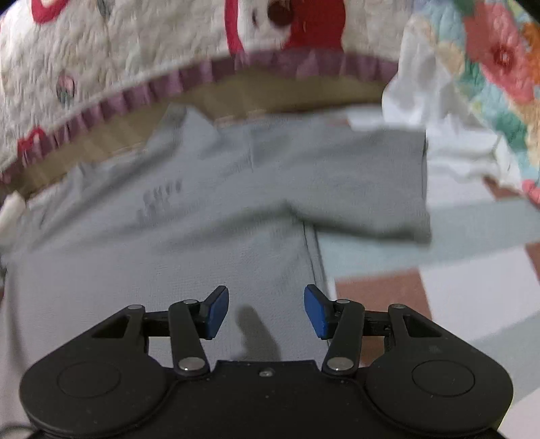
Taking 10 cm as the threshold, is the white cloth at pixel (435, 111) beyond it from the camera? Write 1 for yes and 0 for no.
1
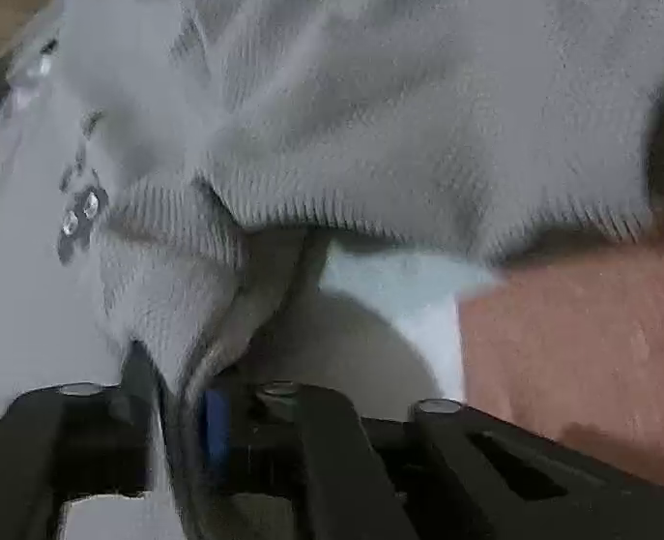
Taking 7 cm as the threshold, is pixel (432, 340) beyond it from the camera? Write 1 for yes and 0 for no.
1
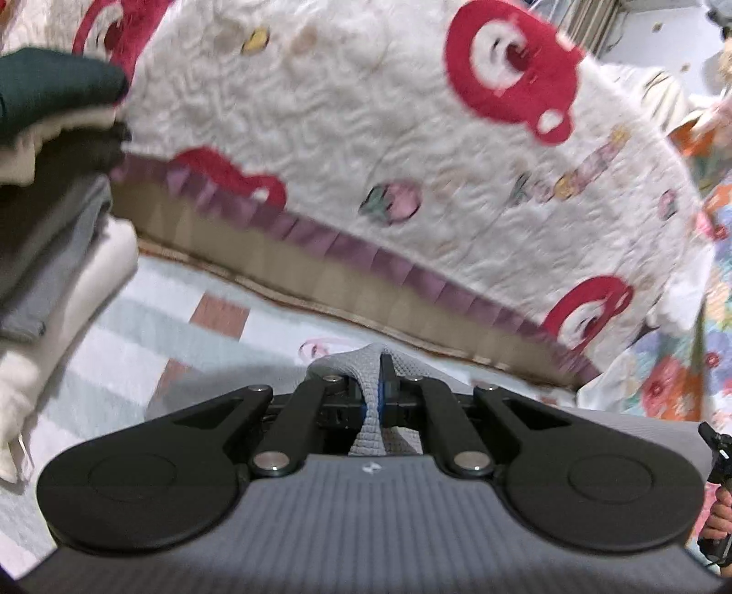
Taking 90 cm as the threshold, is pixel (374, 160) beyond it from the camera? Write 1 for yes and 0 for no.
0
